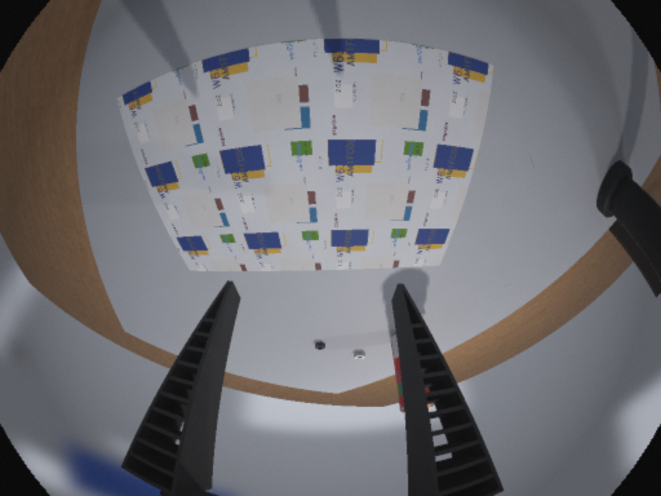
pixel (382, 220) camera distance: 202 millimetres.
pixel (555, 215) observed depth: 190 millimetres.
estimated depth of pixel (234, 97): 127 millimetres.
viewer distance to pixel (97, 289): 1460 millimetres.
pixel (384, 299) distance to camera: 288 millimetres.
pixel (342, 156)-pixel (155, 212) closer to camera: Pixel (342, 156).
